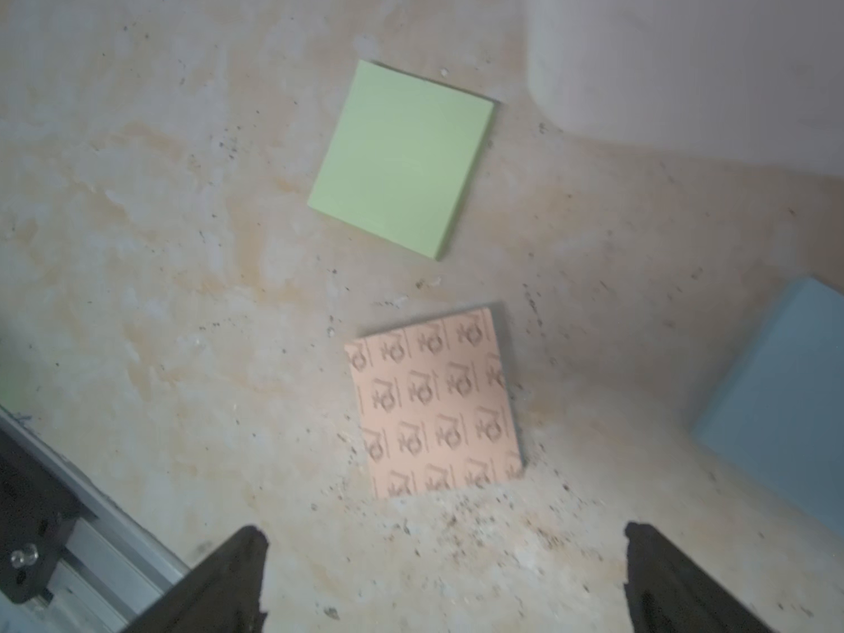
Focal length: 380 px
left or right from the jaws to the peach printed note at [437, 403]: left
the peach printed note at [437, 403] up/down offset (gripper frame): down by 1.3 in
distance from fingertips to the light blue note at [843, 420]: 6.3 in
